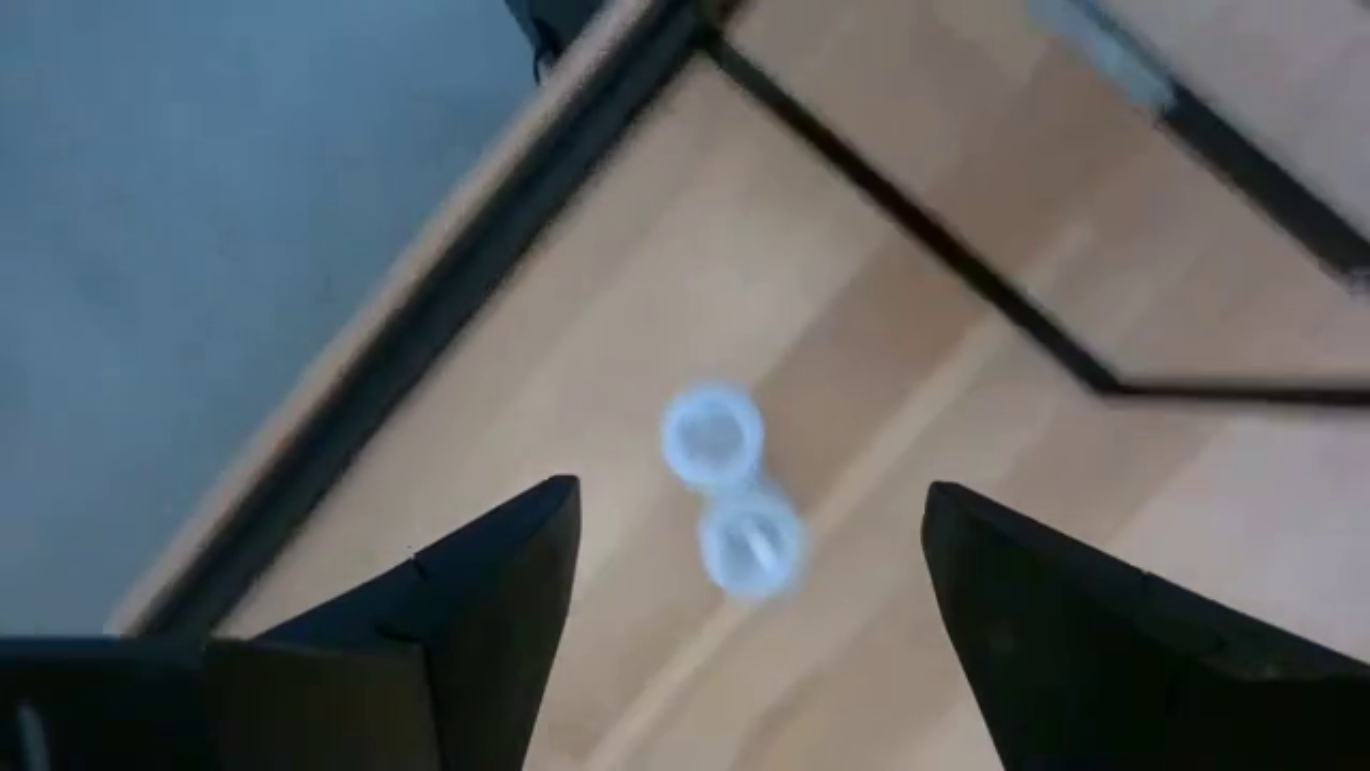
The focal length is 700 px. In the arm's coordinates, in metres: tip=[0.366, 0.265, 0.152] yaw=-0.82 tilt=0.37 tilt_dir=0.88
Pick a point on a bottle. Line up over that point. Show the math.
Bottle: at (724, 482)
Where the gripper would land: (743, 462)
Offset right in the picture ≈ -0.005 m
Offset up in the picture ≈ -0.006 m
Picture right, in the arm's axes = (cos(yaw), sin(yaw)) = (cos(-0.82), sin(-0.82)) = (0.682, -0.731)
Picture up, in the arm's axes = (-sin(yaw), cos(yaw)) = (0.731, 0.682)
Move = offset right · picture right + offset up · picture up = -0.005 · (0.682, -0.731) + (-0.006) · (0.731, 0.682) = (-0.008, 0.000) m
New position = tip + move = (0.366, 0.265) + (-0.008, 0.000) = (0.358, 0.265) m
Distance to move = √((-0.008)² + 0.000²) = 0.008 m
Lined up before moving (within 0.02 m)? 0.008 < 0.02, so yes
